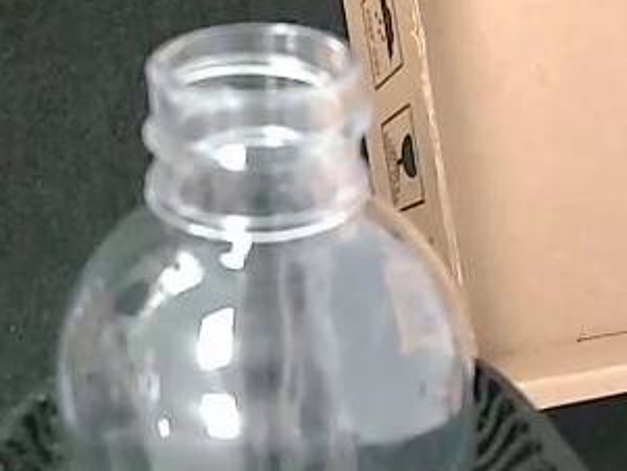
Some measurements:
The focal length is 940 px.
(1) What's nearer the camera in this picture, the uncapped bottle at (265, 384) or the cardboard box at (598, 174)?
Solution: the uncapped bottle
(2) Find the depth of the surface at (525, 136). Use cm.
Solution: roughly 25 cm
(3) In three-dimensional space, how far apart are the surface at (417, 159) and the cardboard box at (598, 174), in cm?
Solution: roughly 7 cm
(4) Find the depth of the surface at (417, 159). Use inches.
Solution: roughly 8 in
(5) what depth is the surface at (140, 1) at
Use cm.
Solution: roughly 23 cm
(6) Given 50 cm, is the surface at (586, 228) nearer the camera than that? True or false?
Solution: true
